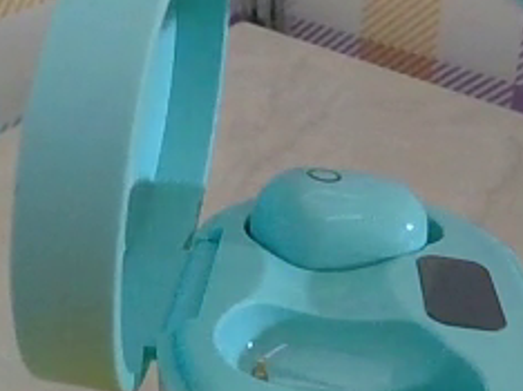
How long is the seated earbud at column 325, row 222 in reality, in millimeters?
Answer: 20 mm
